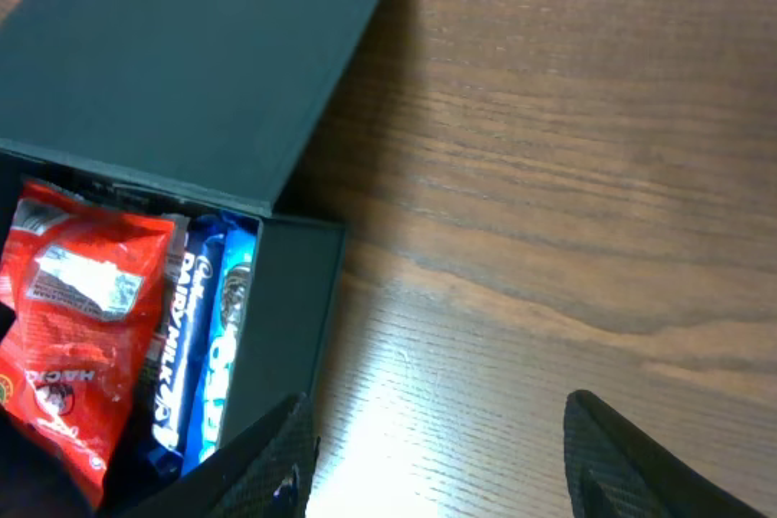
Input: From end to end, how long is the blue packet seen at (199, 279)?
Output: 0.145 m
